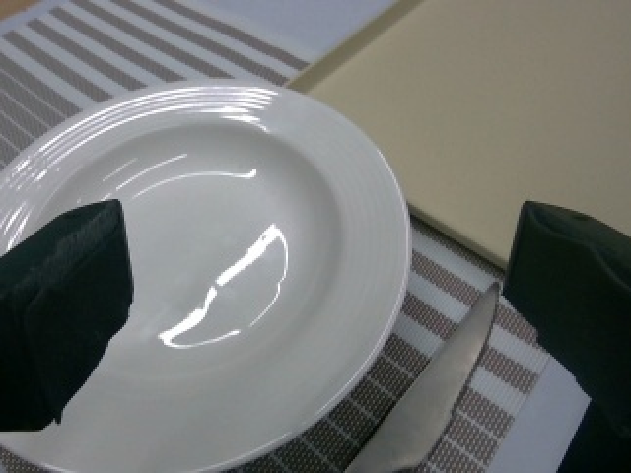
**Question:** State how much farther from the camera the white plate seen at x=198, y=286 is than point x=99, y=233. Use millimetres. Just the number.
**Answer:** 131

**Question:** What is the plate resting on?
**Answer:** A striped woven placemat

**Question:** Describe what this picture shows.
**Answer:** Two dark gripper fingers are held over a shiny white plate and a metal knife on a striped placemat, with a flat beige tray or board beside them.

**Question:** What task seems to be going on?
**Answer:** Possibly setting or clearing a table

